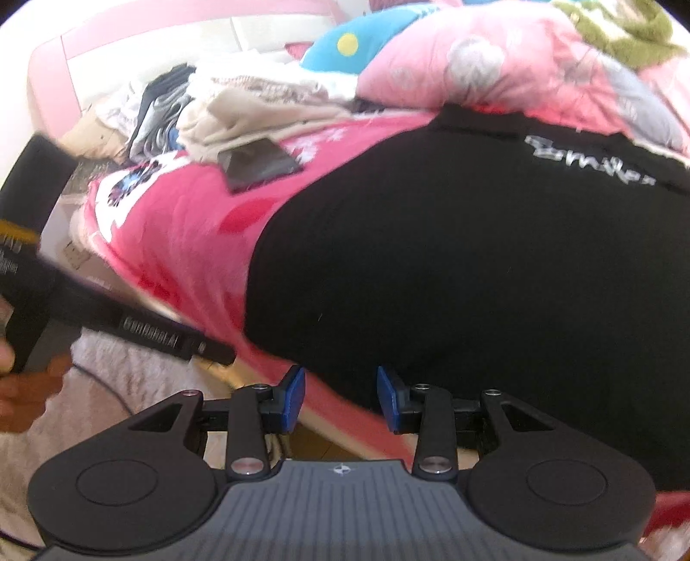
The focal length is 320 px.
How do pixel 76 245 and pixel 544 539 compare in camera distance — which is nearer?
pixel 544 539

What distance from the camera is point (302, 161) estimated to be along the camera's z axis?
1.043ft

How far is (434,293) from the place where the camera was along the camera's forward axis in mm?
158

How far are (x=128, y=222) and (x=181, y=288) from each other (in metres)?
0.16

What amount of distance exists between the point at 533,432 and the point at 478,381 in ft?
0.25

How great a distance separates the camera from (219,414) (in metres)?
0.08

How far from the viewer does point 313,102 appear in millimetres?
435

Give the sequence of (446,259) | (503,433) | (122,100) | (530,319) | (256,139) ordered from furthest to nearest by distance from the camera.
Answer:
(122,100) → (256,139) → (446,259) → (530,319) → (503,433)

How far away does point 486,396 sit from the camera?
0.283ft

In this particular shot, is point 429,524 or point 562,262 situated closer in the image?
point 429,524

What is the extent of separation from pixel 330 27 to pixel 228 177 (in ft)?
4.72

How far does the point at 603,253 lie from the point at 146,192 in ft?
1.63

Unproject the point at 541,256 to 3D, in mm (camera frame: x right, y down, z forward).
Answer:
(105, -20, 149)

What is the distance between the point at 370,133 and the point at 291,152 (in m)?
0.11

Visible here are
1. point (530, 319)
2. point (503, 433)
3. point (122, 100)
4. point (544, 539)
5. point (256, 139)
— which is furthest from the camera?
point (122, 100)

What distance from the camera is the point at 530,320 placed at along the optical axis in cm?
13.1

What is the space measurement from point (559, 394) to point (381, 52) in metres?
0.62

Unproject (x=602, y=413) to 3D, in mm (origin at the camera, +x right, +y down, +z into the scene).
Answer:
(114, 52, 101)

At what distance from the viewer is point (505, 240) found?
0.539ft

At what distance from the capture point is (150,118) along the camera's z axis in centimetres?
45.7

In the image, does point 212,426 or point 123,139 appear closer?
point 212,426

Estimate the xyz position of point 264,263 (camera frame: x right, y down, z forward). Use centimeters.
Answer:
(-5.4, -2.2, 21.6)

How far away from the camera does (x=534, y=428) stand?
0.07 m
